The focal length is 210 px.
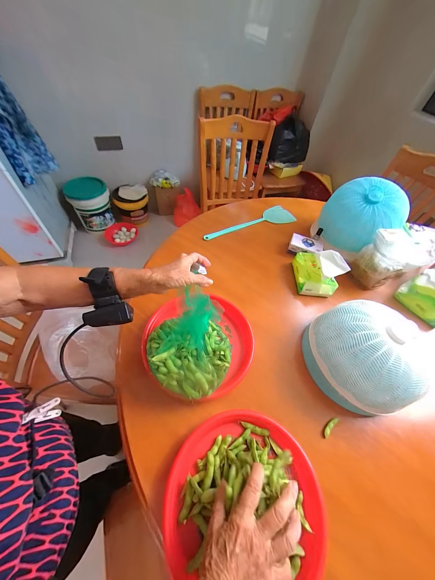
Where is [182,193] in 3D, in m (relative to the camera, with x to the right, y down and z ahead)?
(-0.295, -0.825, 1.798)

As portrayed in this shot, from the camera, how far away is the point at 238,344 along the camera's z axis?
1.669ft

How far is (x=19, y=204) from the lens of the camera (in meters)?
1.09

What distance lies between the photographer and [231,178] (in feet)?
4.76

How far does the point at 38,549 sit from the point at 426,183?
1.79 metres

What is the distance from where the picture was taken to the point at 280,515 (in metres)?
0.27

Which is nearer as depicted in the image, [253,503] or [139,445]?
[253,503]

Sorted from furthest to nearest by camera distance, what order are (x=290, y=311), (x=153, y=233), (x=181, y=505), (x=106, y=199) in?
1. (x=153, y=233)
2. (x=106, y=199)
3. (x=290, y=311)
4. (x=181, y=505)

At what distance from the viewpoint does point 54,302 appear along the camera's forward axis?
0.32 meters

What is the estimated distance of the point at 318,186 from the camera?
180.2 centimetres

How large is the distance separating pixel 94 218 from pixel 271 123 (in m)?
1.38

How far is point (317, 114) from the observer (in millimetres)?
1703

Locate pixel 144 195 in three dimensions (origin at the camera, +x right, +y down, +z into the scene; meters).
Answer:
(-0.558, -0.719, 1.603)

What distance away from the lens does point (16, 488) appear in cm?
22.9

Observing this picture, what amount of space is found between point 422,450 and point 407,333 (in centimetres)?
24.6

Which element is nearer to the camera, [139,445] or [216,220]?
[139,445]

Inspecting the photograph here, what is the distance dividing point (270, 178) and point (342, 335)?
5.373ft

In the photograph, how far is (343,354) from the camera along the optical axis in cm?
43.5

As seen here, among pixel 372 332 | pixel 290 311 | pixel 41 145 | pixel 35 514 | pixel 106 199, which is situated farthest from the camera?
pixel 106 199

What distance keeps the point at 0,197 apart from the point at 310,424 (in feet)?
5.23

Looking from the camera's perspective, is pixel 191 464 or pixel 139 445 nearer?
pixel 191 464

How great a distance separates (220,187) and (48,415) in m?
1.58

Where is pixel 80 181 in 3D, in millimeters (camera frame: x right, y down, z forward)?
(-965, -765, 1485)
